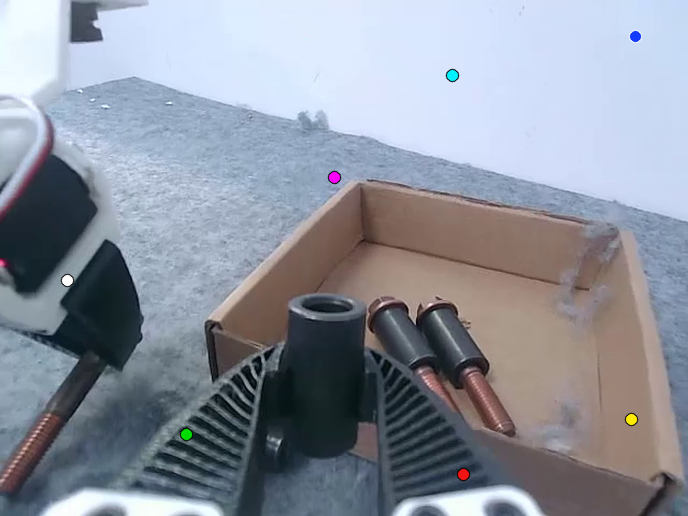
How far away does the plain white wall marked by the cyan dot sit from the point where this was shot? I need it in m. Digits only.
0.448
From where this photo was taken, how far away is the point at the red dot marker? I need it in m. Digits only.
0.081
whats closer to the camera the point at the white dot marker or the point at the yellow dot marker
point at the white dot marker
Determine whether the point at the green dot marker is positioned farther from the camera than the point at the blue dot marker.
No
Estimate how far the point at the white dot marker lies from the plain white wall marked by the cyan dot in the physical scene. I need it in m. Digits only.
0.394
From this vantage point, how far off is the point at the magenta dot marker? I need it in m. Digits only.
0.426
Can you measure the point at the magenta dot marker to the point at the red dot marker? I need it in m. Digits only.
0.363
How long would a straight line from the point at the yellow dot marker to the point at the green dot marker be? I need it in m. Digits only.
0.164
